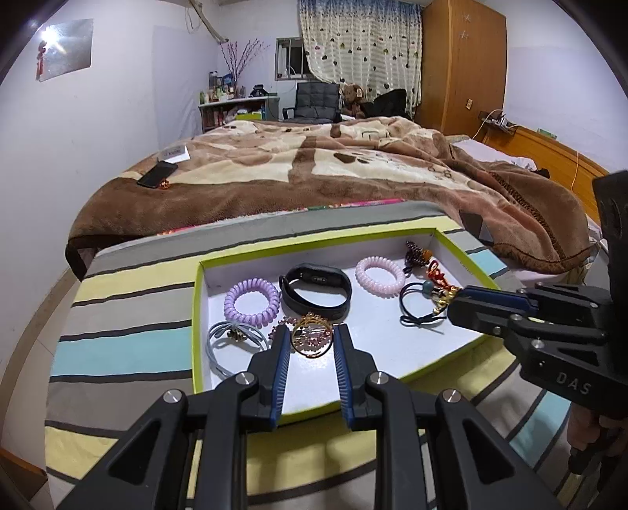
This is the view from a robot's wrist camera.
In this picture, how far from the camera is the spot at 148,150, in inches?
It's roughly 53.5 in from the lens.
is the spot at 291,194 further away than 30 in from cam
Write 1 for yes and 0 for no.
0
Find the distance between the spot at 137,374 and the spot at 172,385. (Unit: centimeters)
Close to 3.7 cm.
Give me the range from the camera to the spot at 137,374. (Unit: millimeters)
It's 147 mm away.
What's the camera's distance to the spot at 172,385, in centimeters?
The camera is 14.8 cm from the spot at 172,385.
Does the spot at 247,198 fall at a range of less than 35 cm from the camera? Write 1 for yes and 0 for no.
0
